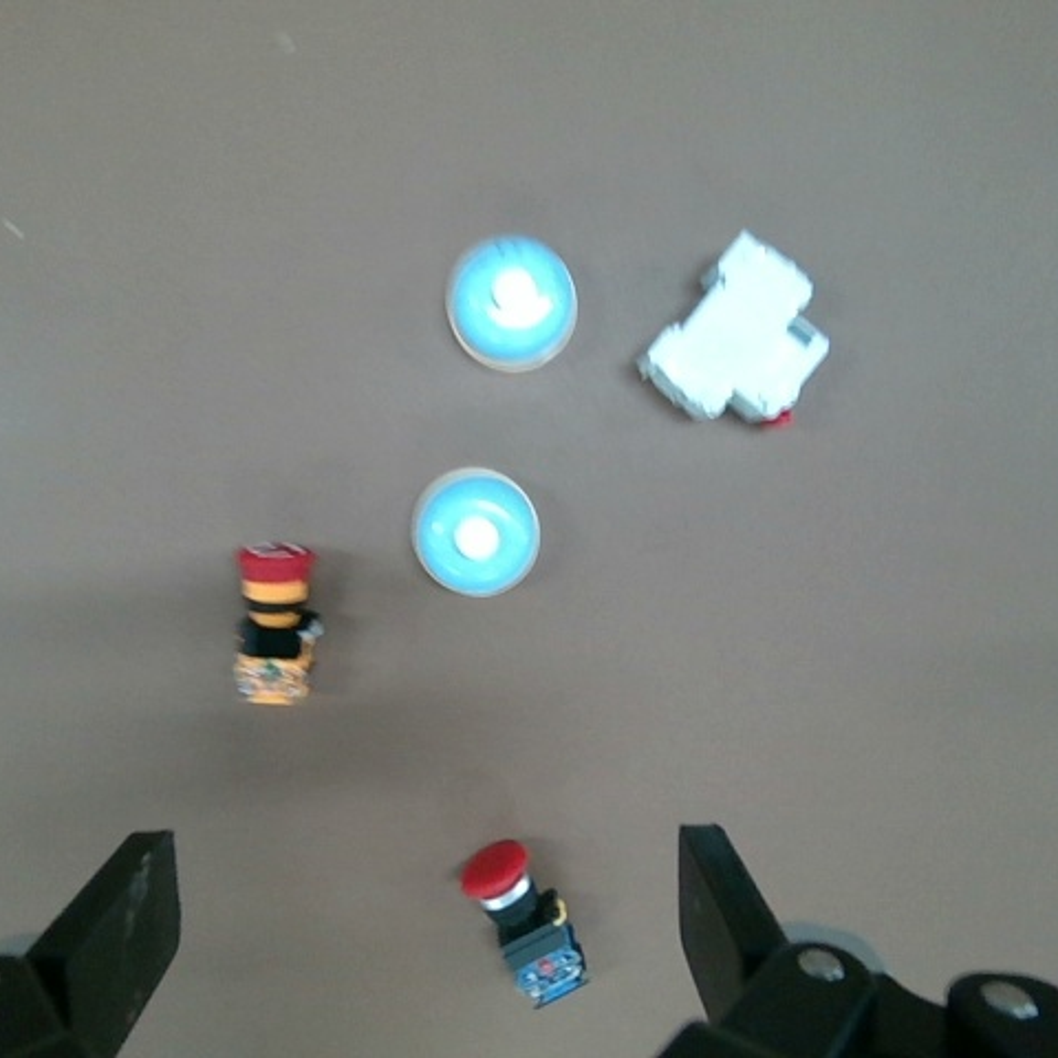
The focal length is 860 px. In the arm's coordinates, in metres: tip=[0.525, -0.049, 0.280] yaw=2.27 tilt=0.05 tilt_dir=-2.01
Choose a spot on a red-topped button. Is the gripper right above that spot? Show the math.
Red-topped button: pixel (494, 869)
Where the gripper would land: (469, 608)
Offset right in the image: about 0.012 m
Offset up in the image: about -0.132 m
Image right, in the arm's axes = (cos(yaw), sin(yaw)) = (cos(2.27), sin(2.27)) = (-0.644, 0.765)
Image up, in the arm's axes = (-sin(yaw), cos(yaw)) = (-0.765, -0.644)
Move = offset right * image right + offset up * image up = 0.012 * (-0.644, 0.765) + (-0.132) * (-0.765, -0.644) = (0.093, 0.094) m
New position = tip + move = (0.525, -0.049) + (0.093, 0.094) = (0.618, 0.045) m
Distance to move = sqrt(0.093^2 + 0.094^2) = 0.132 m
Lined up (within 0.02 m)? 0.132 >= 0.02, so no
